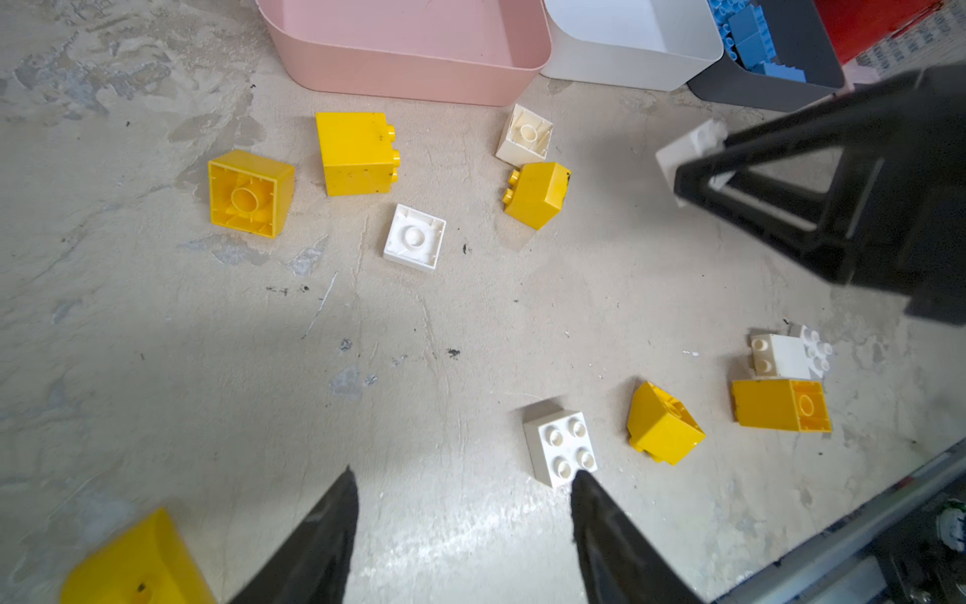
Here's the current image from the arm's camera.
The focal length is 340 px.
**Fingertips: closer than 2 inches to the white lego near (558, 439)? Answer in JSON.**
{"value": false}

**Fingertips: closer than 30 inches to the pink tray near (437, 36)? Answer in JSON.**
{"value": true}

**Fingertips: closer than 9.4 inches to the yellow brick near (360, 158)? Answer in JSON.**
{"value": true}

